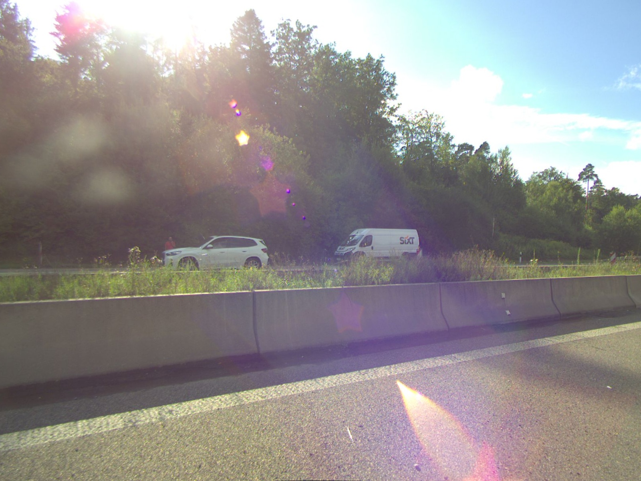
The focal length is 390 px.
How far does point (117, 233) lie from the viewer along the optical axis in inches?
934

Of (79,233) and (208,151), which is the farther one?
(208,151)

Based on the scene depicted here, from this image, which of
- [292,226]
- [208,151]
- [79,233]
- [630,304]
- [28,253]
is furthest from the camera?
[292,226]

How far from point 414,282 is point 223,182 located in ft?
66.2

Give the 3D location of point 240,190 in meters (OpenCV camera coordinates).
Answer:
(-5.29, -3.20, 26.30)

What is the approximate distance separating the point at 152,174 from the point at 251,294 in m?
22.3

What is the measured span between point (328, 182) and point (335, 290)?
27636 mm

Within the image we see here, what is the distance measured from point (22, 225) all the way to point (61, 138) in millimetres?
10480

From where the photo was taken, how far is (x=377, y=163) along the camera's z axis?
33922 millimetres

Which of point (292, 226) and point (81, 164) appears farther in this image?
point (292, 226)

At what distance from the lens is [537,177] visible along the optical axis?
3070 inches

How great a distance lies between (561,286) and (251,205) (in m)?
23.1

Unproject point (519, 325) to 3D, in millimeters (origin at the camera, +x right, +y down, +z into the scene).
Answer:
(3990, 1639, 7907)

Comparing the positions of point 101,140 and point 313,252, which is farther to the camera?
point 313,252

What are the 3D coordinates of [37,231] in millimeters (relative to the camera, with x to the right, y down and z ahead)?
(-15775, -448, 21970)

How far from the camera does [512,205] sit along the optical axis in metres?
72.9

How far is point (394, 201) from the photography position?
34598 millimetres

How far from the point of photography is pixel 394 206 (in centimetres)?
3540

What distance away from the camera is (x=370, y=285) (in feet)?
20.8

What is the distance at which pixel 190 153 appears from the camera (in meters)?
24.2

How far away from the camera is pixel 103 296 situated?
4.42m

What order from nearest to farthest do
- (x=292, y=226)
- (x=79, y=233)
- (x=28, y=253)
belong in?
1. (x=28, y=253)
2. (x=79, y=233)
3. (x=292, y=226)

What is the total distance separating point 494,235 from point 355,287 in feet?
133
